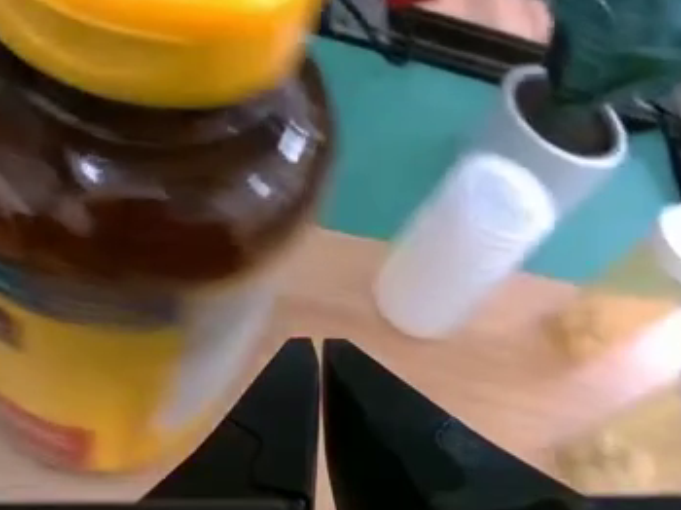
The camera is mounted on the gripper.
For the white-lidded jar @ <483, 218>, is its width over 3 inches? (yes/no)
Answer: no
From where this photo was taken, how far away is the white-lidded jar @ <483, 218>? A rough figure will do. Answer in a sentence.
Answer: The white-lidded jar @ <483, 218> is at a depth of 7 inches.
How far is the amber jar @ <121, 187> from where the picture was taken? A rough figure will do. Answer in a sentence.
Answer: The z-distance from the camera to the amber jar @ <121, 187> is 4 inches.
